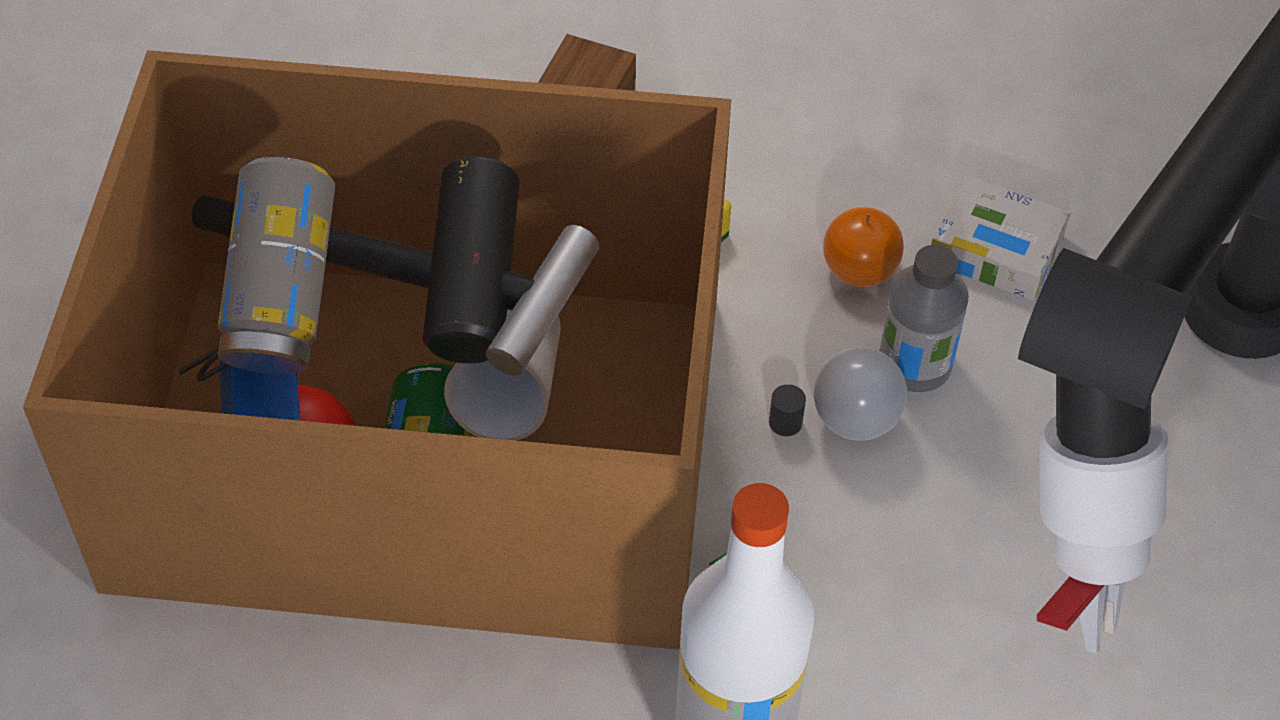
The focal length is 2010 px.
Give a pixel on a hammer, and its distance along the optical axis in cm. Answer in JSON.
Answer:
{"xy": [415, 268], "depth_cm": 134.3}

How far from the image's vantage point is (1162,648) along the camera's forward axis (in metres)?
1.36

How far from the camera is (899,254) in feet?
4.96

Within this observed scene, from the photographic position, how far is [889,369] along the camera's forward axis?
4.649 feet

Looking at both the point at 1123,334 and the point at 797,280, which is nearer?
the point at 1123,334

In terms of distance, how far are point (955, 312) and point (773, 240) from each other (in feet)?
0.65

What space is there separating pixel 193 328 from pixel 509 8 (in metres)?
0.41

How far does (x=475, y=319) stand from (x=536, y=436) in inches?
7.12

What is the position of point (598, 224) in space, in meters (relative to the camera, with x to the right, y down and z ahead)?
(-0.030, -0.098, 1.458)

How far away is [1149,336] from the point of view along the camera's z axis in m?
1.10

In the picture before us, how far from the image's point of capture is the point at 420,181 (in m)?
1.44

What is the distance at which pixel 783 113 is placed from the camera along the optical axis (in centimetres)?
164.7

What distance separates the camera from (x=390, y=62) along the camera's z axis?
65.95 inches

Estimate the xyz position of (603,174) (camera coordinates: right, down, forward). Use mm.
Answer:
(-26, -130, 1414)

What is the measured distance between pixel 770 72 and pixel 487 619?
569 millimetres

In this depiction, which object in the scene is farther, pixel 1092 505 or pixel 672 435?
pixel 672 435

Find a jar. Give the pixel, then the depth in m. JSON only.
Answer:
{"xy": [275, 265], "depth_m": 1.275}

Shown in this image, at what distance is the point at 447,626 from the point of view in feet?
4.46

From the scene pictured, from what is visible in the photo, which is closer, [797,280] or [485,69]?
[797,280]
